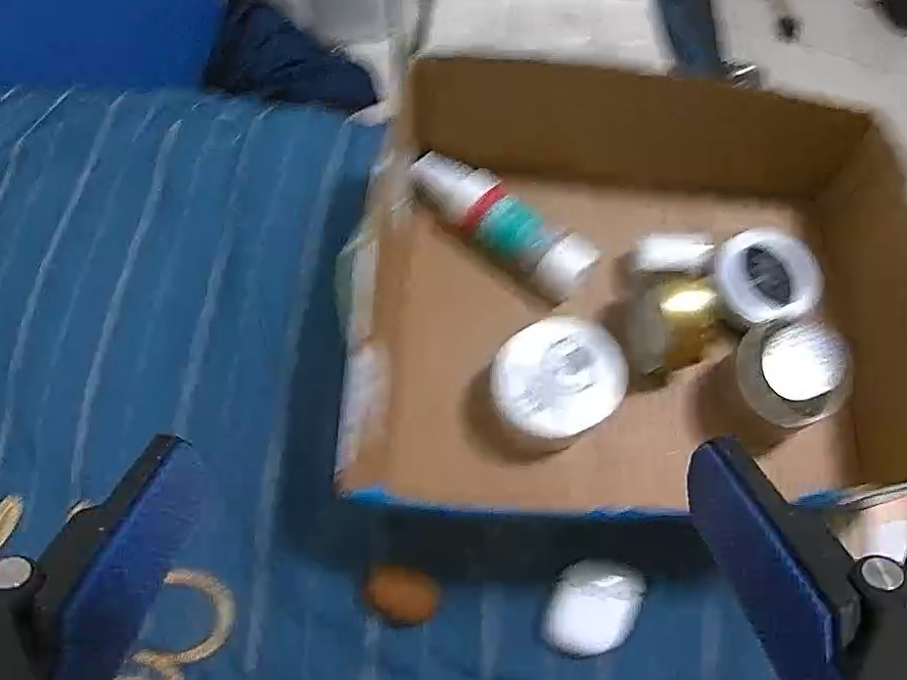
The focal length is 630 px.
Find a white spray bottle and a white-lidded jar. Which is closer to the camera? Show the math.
White spray bottle: pixel (504, 227), depth ≈ 38.1 cm
White-lidded jar: pixel (557, 382), depth ≈ 32.5 cm
Compare the depths: 32.5 < 38.1
Answer: white-lidded jar
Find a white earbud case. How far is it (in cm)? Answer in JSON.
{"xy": [591, 607], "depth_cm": 29.4}
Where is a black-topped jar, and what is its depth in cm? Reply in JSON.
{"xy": [770, 273], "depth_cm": 37.2}
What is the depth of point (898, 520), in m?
0.316
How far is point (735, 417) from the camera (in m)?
0.342
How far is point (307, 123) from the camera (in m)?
0.456
